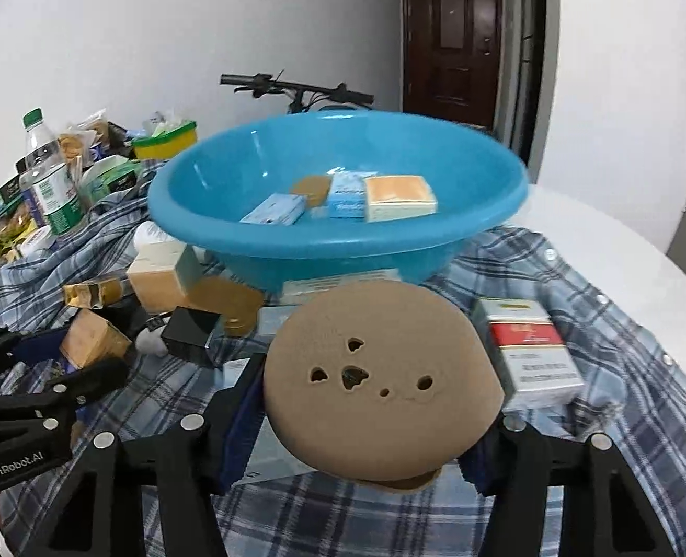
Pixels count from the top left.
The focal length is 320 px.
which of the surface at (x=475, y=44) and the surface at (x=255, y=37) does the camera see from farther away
the surface at (x=475, y=44)
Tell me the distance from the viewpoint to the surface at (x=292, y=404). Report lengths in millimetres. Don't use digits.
eighty-nine millimetres
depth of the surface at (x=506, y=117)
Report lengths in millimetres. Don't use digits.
two thousand six hundred sixty millimetres
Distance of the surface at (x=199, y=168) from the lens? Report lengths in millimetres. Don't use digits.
three hundred six millimetres
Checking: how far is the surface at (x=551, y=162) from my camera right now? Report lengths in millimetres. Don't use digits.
one thousand two hundred eighteen millimetres
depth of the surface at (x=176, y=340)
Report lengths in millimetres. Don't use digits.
one hundred ninety-six millimetres
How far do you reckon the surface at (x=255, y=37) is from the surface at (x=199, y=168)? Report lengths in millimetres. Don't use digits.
one thousand one hundred ninety-five millimetres
